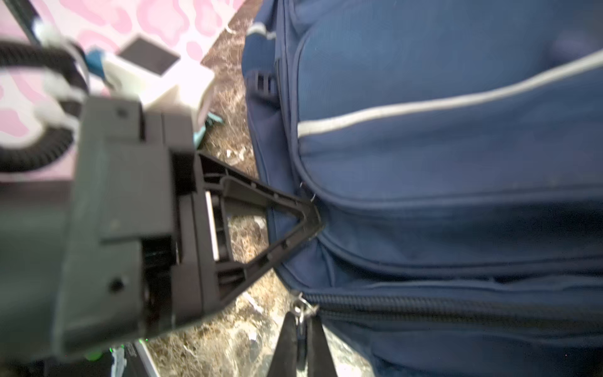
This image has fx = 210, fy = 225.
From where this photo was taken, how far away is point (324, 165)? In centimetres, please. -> ~12.9 centimetres
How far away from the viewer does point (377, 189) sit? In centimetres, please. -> ~11.2 centimetres
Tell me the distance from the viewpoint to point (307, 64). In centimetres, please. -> ~15.8 centimetres
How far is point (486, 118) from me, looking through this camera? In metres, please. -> ~0.101 metres
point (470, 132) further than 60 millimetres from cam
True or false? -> true
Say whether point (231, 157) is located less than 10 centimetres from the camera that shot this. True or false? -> false
